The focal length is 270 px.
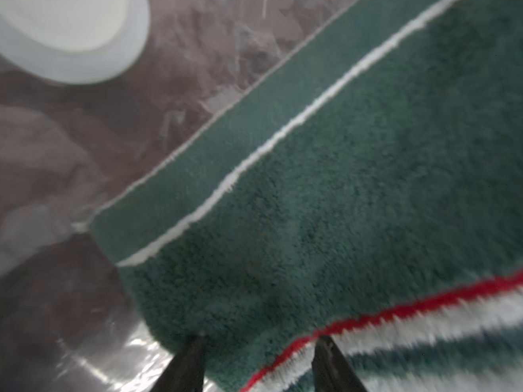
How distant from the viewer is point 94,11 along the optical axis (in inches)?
3.39

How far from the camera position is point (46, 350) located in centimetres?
10.0

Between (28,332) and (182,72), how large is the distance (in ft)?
0.37

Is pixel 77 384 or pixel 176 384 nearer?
pixel 176 384

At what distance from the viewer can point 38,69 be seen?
8.4 centimetres

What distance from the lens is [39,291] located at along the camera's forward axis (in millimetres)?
97

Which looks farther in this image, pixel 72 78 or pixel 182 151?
pixel 182 151

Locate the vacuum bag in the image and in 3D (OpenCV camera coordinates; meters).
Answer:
[3,194], at (-0.090, -0.001, 0.091)

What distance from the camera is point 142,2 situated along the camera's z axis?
0.320 ft

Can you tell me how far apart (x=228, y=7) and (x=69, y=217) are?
0.355 feet

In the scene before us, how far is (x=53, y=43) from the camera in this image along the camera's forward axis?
0.08m

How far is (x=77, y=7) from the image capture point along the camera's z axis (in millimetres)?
84

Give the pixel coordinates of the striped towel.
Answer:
[373, 169]

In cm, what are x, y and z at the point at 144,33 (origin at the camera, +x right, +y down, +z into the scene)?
(-4.4, -5.7, 10.0)

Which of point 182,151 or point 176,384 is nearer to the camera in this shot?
point 176,384

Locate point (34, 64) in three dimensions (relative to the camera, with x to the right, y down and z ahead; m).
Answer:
(-0.072, -0.039, 0.083)

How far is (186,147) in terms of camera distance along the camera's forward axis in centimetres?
11.8

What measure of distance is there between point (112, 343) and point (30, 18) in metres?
0.11

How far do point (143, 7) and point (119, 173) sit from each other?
0.06 metres
